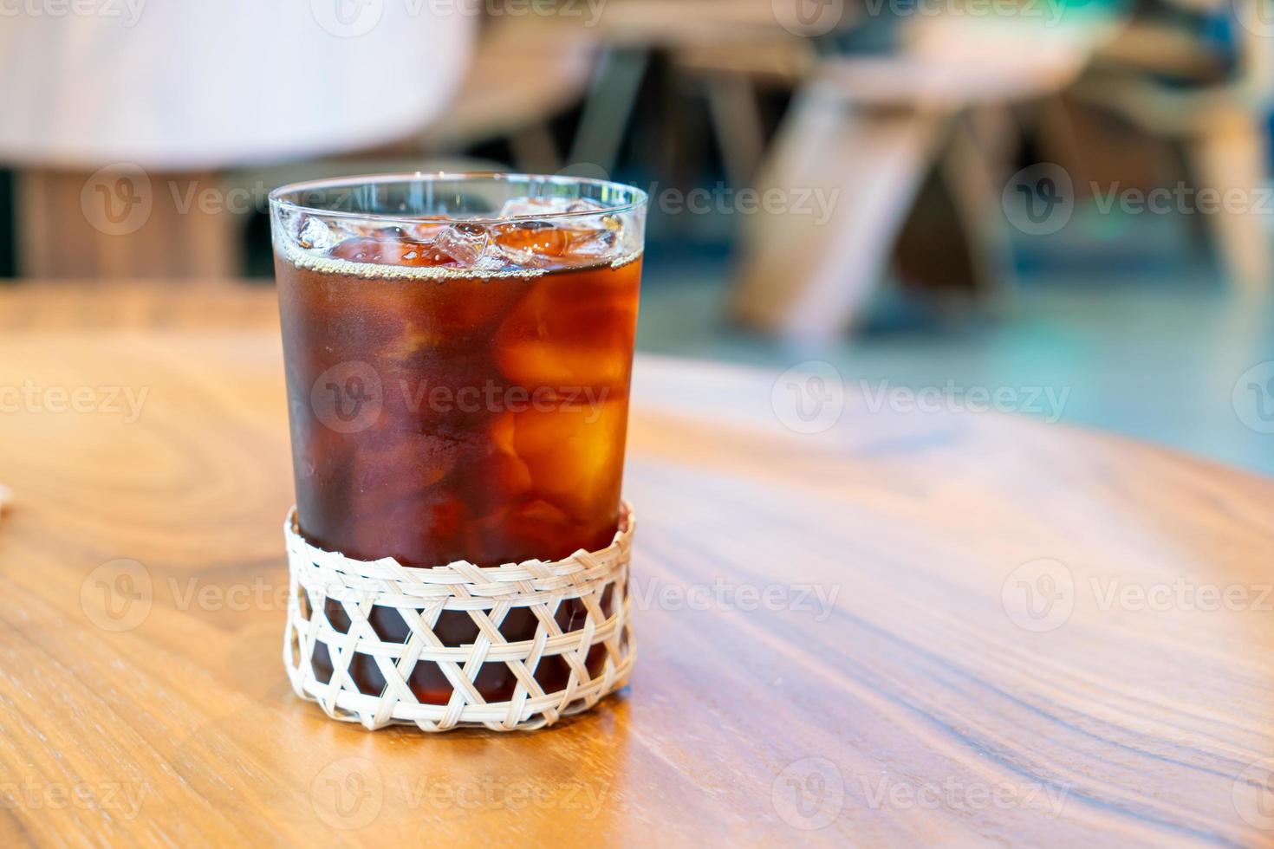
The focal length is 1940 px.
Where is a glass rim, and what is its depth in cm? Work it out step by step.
Position in the image: (447, 175)
Endpoints: (268, 197), (646, 197)
Apparent span = 646 - 268 = 378 px
Actual span ≈ 8.6 cm
Distance = focal length × actual span / apparent span = 1940 × 8.6 / 378 = 44.1 cm
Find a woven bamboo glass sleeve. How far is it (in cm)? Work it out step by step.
Position in the image: (458, 659)
Endpoints: (286, 637), (629, 631)
Apparent span = √((629 - 286)² + (637 - 631)²) = 343 px
Actual span ≈ 7.6 cm
Distance = focal length × actual span / apparent span = 1940 × 7.6 / 343 = 43.0 cm
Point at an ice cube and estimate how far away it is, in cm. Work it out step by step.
Position in the image: (557, 208)
Endpoints: (503, 206), (601, 214)
Apparent span = √((601 - 503)² + (214 - 206)²) = 98 px
Actual span ≈ 2.3 cm
Distance = focal length × actual span / apparent span = 1940 × 2.3 / 98 = 45.5 cm
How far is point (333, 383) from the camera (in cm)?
42.8
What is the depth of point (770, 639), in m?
0.471
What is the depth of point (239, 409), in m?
0.620
